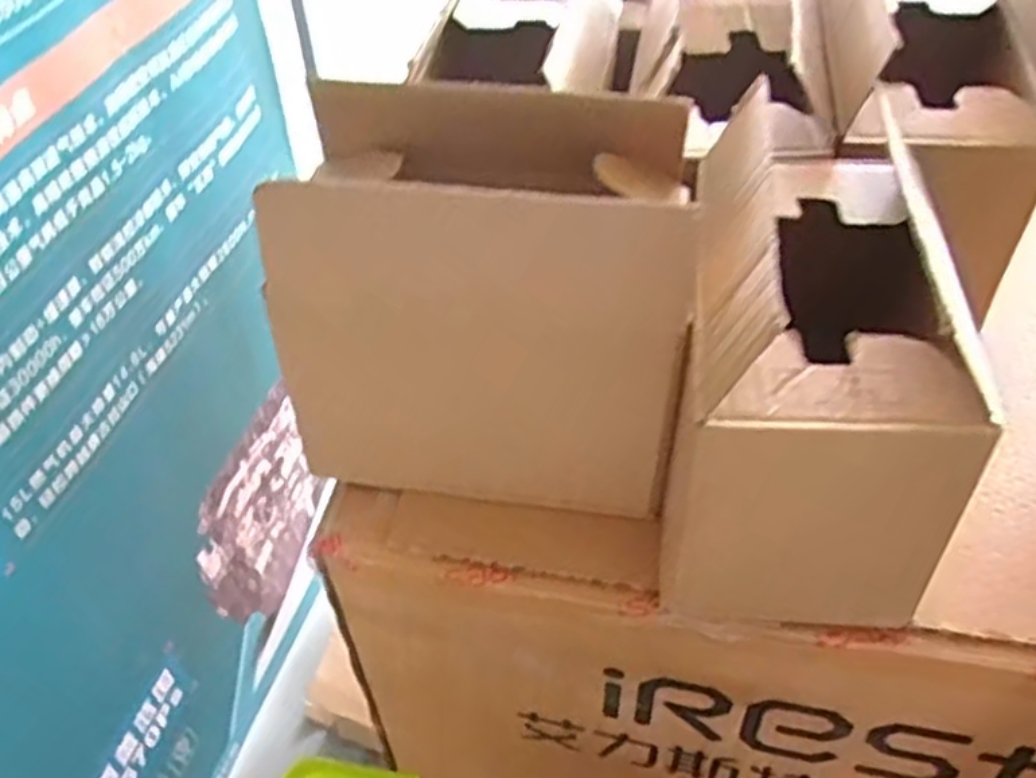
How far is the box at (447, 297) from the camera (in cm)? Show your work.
Edges: (266, 297), (693, 297)
Physical span ≈ 25.8 cm
Span in pixels = 693 - 266 = 427 px
Focal length ≈ 910 px
Distance from the camera = focal length × physical span / span in pixels = 910 × 25.8 / 427 = 55.0 cm
